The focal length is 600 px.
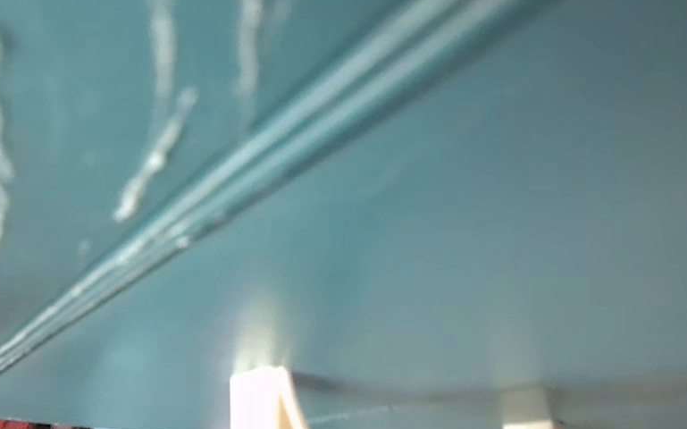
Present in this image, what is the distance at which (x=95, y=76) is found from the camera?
35mm

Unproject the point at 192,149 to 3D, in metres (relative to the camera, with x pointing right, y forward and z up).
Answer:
(-0.011, 0.041, 0.004)

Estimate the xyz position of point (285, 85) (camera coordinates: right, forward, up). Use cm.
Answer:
(-0.4, 3.6, 0.8)

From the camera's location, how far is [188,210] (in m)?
0.048

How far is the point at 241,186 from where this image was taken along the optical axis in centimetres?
4.5

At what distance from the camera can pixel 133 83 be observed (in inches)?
1.40

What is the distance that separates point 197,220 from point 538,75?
0.092 ft

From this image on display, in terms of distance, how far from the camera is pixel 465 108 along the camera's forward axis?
38mm

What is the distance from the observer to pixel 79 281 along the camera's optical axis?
6.1 cm

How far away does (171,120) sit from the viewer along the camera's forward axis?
0.038 meters

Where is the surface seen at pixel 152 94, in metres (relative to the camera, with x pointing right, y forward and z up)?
(-0.012, 0.036, 0.007)

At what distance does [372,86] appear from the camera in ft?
0.121

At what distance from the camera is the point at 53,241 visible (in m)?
0.052
